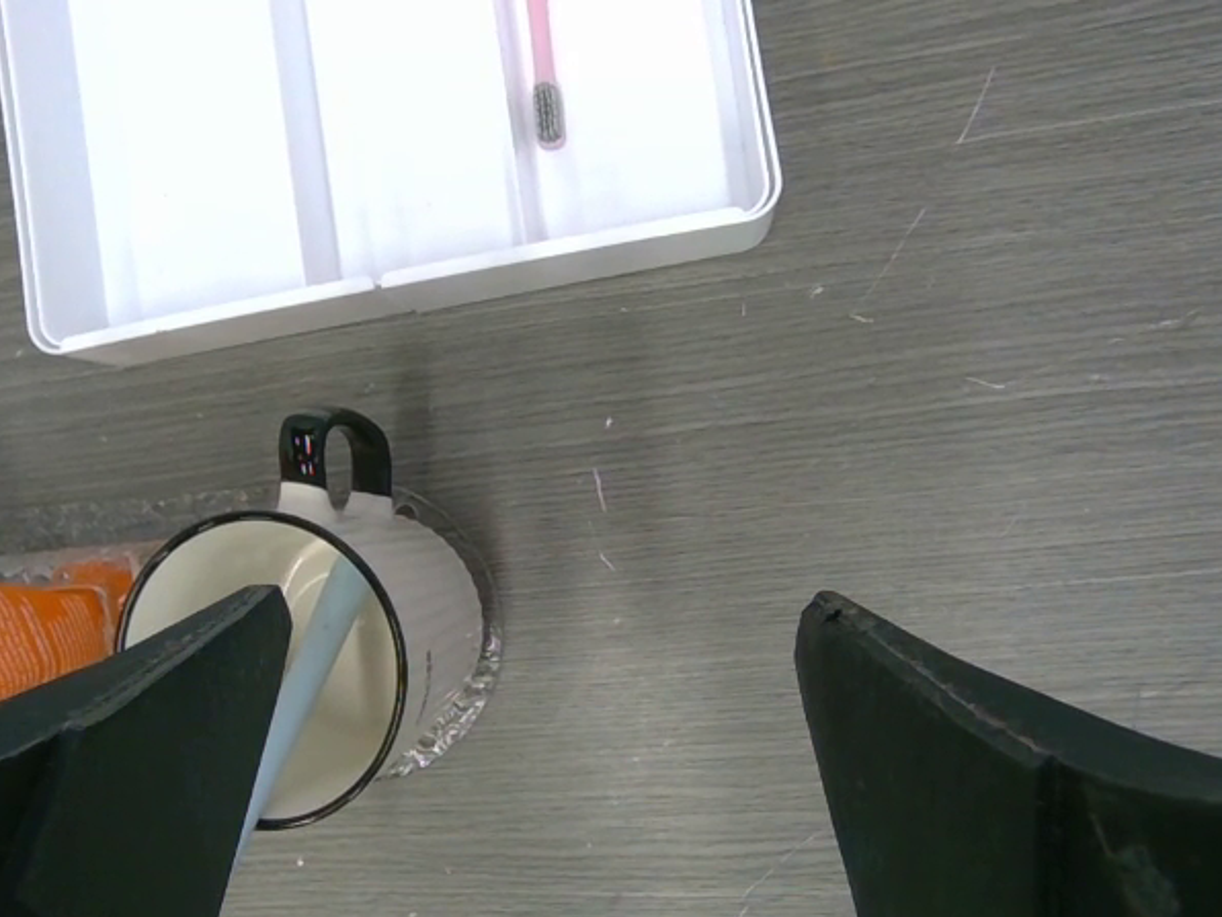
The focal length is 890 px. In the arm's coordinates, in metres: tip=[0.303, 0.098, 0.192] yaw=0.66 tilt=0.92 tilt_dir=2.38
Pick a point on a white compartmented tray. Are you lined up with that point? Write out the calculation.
White compartmented tray: pixel (288, 175)
Spot straight below the gripper: (633, 569)
Offset right in the image ≈ -0.133 m
Offset up in the image ≈ 0.152 m
Image right, in the arm's axes = (cos(yaw), sin(yaw)) = (cos(0.66), sin(0.66)) = (0.790, 0.613)
Image up, in the arm's axes = (-sin(yaw), cos(yaw)) = (-0.613, 0.790)
Move = offset right × image right + offset up × image up = -0.133 × (0.790, 0.613) + 0.152 × (-0.613, 0.790) = (-0.198, 0.039) m
Goal = tip + move = (0.303, 0.098) + (-0.198, 0.039) = (0.105, 0.137) m
Length of the move = √((-0.198)² + 0.039²) = 0.202 m
Lined up (within 0.02 m)? 0.202 ≥ 0.02, so no
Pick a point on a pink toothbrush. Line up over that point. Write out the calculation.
Pink toothbrush: pixel (546, 91)
Spot straight below the gripper: (633, 569)
Offset right in the image ≈ -0.030 m
Offset up in the image ≈ 0.177 m
Image right, in the arm's axes = (cos(yaw), sin(yaw)) = (cos(0.66), sin(0.66)) = (0.790, 0.613)
Image up, in the arm's axes = (-sin(yaw), cos(yaw)) = (-0.613, 0.790)
Move = offset right × image right + offset up × image up = -0.030 × (0.790, 0.613) + 0.177 × (-0.613, 0.790) = (-0.132, 0.121) m
Goal = tip + move = (0.303, 0.098) + (-0.132, 0.121) = (0.171, 0.219) m
Length of the move = √((-0.132)² + 0.121²) = 0.179 m
Lined up already (within 0.02 m)? 0.179 ≥ 0.02, so no
